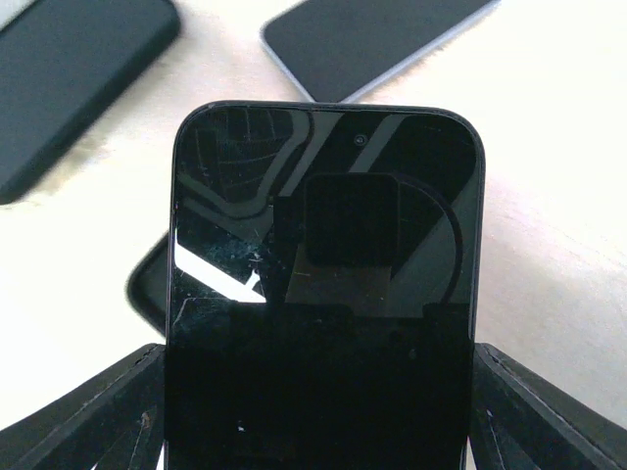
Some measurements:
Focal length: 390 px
Q1. depth check: the spot at pixel <485, 205> beyond the spot at pixel <363, 392>?
A1. Yes.

Q2. Need to know if the spot at pixel <233, 286> is further from the camera than the spot at pixel <85, 153>.
A2. No.

Q3. distance camera the spot at pixel <173, 217>
Give it in centimetres.
A3. Around 8.7 centimetres.

